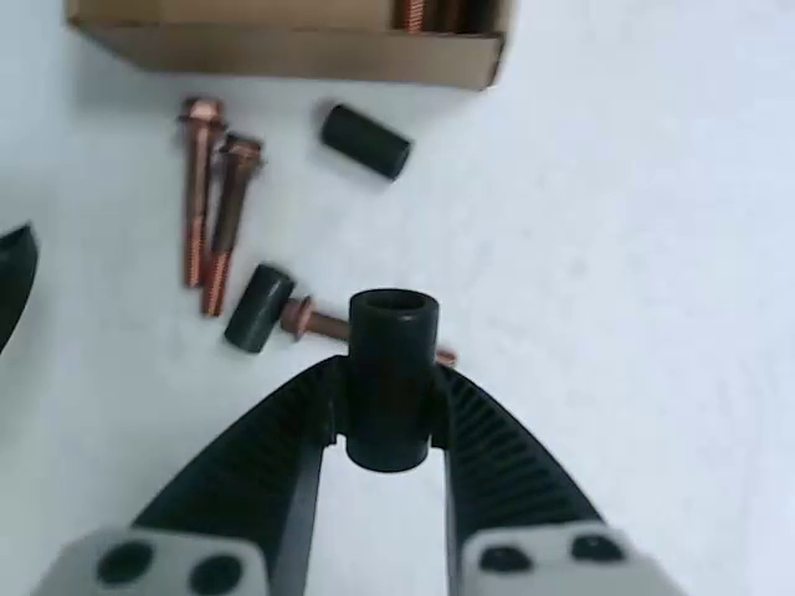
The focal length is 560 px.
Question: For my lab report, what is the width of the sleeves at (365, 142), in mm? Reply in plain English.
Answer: The span of the sleeves at (365, 142) from edge to edge is 18 mm.

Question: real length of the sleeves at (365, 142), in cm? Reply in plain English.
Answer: The object referred to as the sleeves at (365, 142) is roughly 3.6 cm long.

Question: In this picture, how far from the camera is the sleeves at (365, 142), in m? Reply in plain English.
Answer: The estimated depth of the sleeves at (365, 142) from the camera is 0.217 m.

